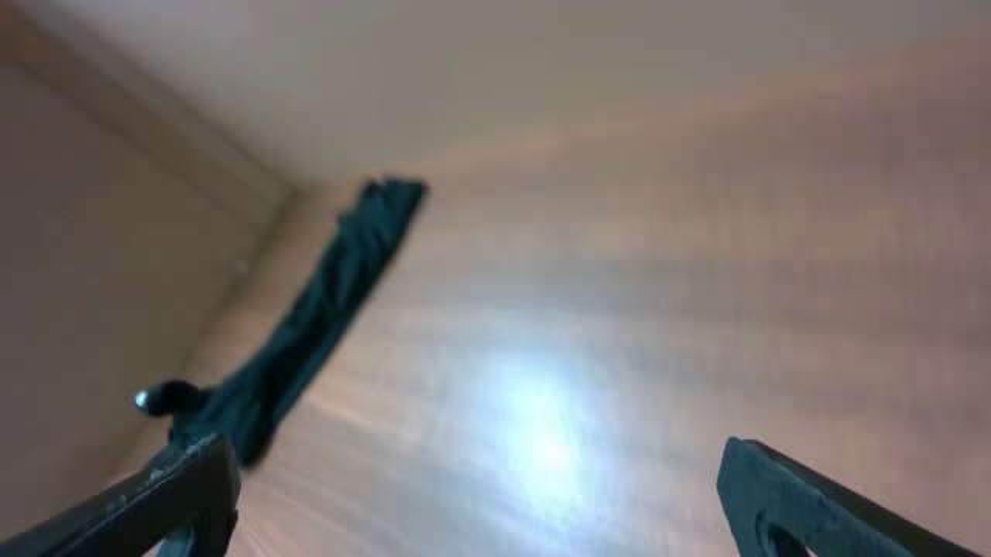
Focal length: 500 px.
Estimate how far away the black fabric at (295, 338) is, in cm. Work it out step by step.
Real size: about 38.0 cm
Endpoints: (181, 443), (400, 242)
Apparent size = sqrt((400 - 181)^2 + (443 - 242)^2) = 297 px
Distance from the camera = focal length * real size / apparent size = 500 * 38.0 / 297 = 64.0 cm
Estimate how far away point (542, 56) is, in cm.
49.3
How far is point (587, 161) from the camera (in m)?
0.512
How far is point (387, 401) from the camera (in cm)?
49.8
